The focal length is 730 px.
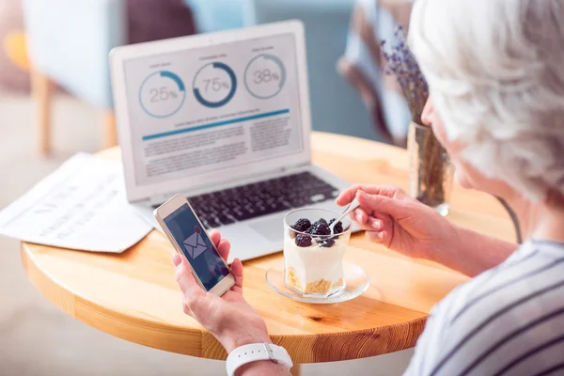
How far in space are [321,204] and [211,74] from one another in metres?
0.33

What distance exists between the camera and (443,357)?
29.6 inches

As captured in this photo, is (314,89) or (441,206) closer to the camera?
(441,206)

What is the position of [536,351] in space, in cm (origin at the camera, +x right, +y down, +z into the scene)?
(26, 16, 74)

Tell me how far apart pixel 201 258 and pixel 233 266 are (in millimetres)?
54

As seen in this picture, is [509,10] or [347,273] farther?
[347,273]

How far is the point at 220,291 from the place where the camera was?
1048 mm

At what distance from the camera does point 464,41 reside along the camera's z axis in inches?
29.1

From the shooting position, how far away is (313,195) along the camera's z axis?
4.64 feet

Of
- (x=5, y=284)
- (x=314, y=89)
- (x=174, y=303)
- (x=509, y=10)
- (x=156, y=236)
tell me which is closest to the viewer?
(x=509, y=10)

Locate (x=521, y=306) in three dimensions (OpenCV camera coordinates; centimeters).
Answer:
(24, 12, 74)

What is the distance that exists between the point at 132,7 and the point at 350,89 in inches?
54.5

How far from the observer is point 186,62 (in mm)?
1391

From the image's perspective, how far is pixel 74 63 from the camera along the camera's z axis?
2906 mm

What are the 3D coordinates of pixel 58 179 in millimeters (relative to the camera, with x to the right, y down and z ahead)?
(-446, -18, 1454)

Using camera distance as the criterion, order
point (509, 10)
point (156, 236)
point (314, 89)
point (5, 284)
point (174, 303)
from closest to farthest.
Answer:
point (509, 10) → point (174, 303) → point (156, 236) → point (5, 284) → point (314, 89)

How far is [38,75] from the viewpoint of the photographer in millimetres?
3336

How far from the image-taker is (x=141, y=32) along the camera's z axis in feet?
12.1

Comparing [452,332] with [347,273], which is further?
[347,273]

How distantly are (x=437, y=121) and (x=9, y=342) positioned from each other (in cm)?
168

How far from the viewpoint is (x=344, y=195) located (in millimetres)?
1201

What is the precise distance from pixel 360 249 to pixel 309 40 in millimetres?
1636

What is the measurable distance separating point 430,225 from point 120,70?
2.03ft
